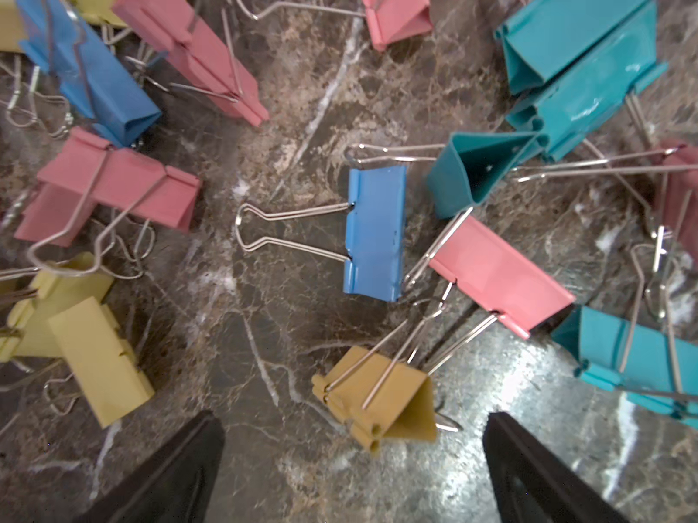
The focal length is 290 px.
### Please compute the straight-line distance between the mustard clip near [378, 393] and the surface at [433, 313]. Answer in cm. Digits only.
4.1

### What is the distance between the camera and the surface at [514, 446]? Answer in cm. Digits only.
8.1

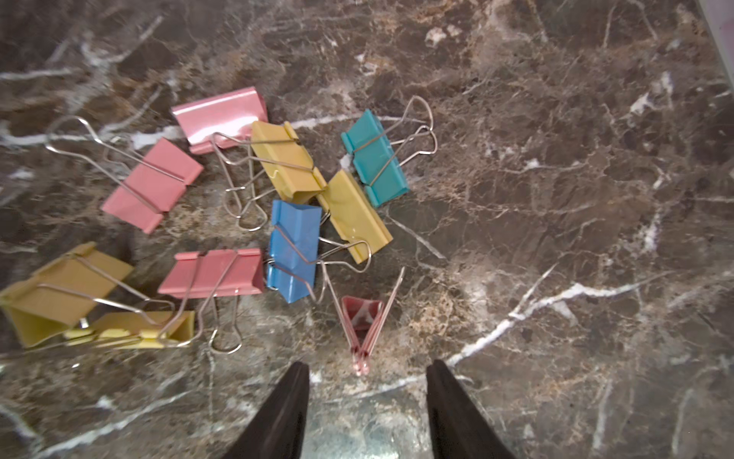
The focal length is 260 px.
### Please compute the straight-line distance between the surface at [276, 166] and the upended pink clip near [362, 318]. Answer in cm. Digits only.
9.3

### What is the distance between the camera and the upended pink clip near [362, 318]? Answer in cm. Digits only.
12.1

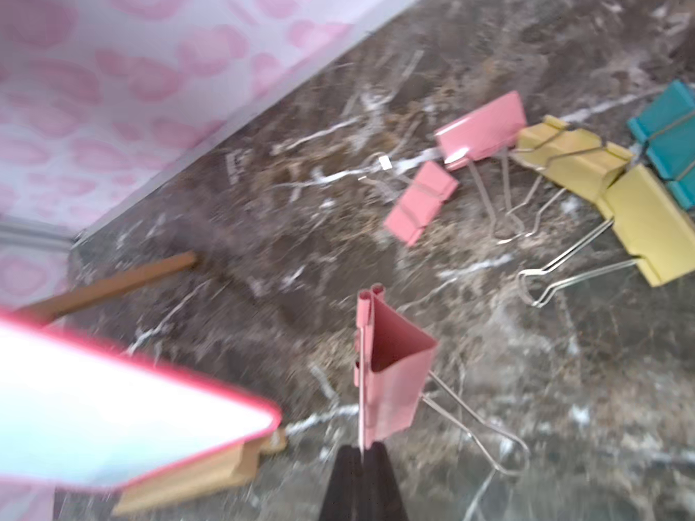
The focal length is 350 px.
### Please compute the straight-line distance between the surface at [18, 108] and the brown marble worktop near [561, 439]. Answer in cm. Digits only.
57.6

### What is the distance between the camera and the brown marble worktop near [561, 439]? Answer in cm. Digits only.
18.2

